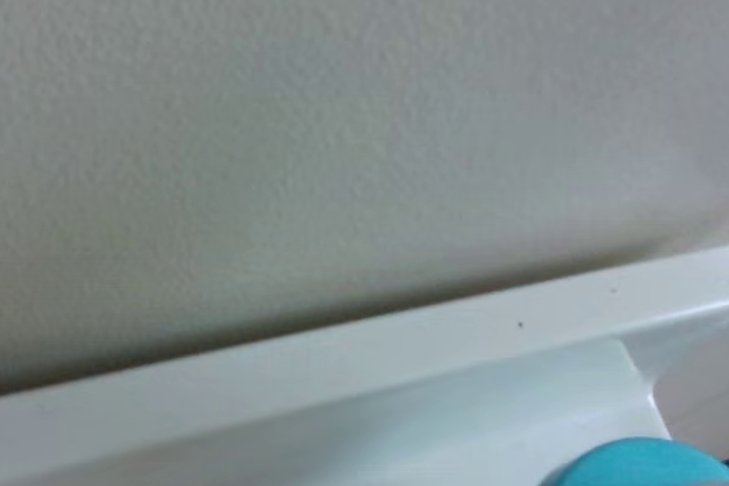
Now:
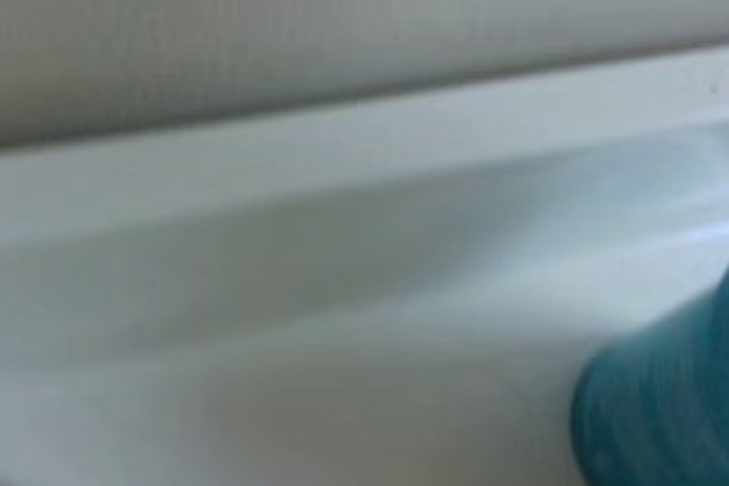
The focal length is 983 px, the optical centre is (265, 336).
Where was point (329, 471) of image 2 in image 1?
out of view
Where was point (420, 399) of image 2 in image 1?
out of view
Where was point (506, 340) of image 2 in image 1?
out of view
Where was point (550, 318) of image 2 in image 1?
out of view
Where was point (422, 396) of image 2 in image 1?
out of view
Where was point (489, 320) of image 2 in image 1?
out of view
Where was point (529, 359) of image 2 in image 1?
out of view
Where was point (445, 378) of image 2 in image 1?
out of view
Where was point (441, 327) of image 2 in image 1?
out of view
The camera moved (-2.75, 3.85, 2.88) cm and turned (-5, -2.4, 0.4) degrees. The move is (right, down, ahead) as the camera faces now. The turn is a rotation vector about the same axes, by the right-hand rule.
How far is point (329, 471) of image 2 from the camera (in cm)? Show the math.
Same point in image 1: out of view, so can't triangulate
Depth ≈ 29.0 cm
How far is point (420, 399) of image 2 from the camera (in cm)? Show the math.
Same point in image 1: out of view, so can't triangulate
Depth ≈ 30.4 cm
